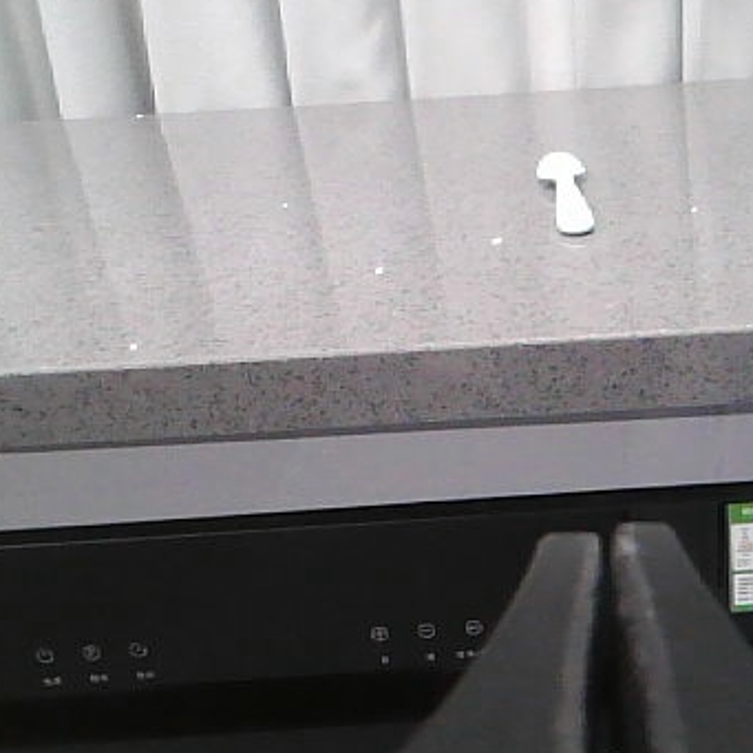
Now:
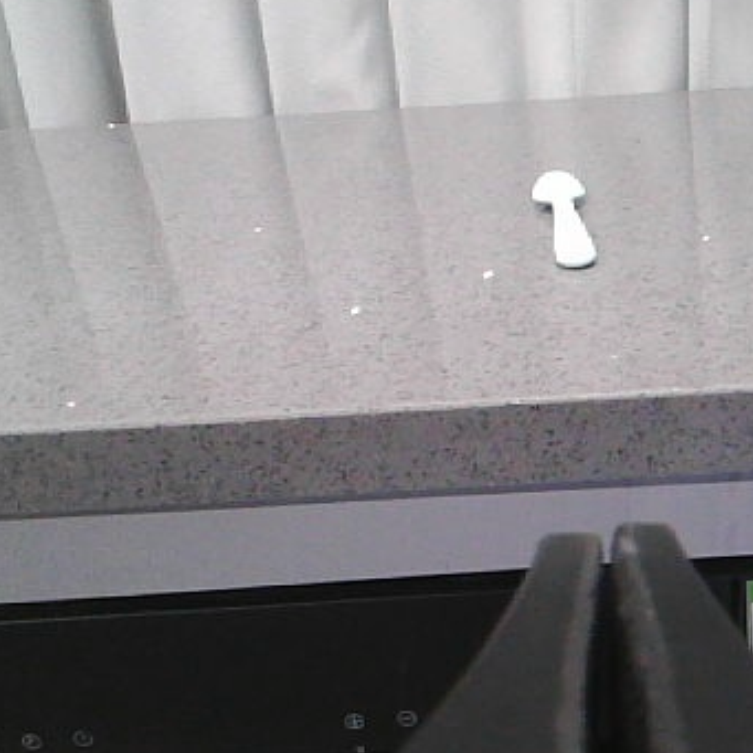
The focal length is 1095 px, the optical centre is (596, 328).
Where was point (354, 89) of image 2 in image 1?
[368, 82]
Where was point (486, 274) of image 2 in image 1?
[496, 241]
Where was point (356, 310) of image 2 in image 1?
[380, 270]
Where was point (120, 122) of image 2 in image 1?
[148, 113]
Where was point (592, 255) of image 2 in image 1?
[591, 224]
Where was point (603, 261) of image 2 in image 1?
[601, 229]
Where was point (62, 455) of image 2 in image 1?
[128, 390]
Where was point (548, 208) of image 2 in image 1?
[551, 185]
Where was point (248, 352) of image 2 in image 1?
[285, 305]
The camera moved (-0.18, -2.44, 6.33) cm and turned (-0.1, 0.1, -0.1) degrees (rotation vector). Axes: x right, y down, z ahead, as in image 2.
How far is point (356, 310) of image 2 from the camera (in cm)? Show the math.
Match in image 1: (380, 270)
Lens distortion: small
Without the rotation = (380, 270) rotated by (0.1, -0.1, 0.1) degrees = (378, 268)
Shift in y = 268 − 310 = -42 px
Pixels from centre = 268 − 328 = -60 px
Depth = (focal length × move down − pixels from centre × move ahead) ÷ shift = (1095 × (-2.44) − (-60) × 6.33) ÷ (-42) = (-2671.8 − (-379.8)) ÷ (-42) = -2292 ÷ (-42) = 54.6 cm
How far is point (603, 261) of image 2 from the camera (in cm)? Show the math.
Match in image 1: (601, 229)
Lens distortion: small
Without the rotation = (601, 229) rotated by (0.1, -0.1, 0.1) degrees = (599, 227)
Shift in y = 227 − 261 = -34 px
Pixels from centre = 227 − 328 = -101 px
Depth = (focal length × move down − pixels from centre × move ahead) ÷ shift = (1095 × (-2.44) − (-101) × 6.33) ÷ (-34) = (-2671.8 − (-639.33)) ÷ (-34) = -2032.47 ÷ (-34) = 59.8 cm
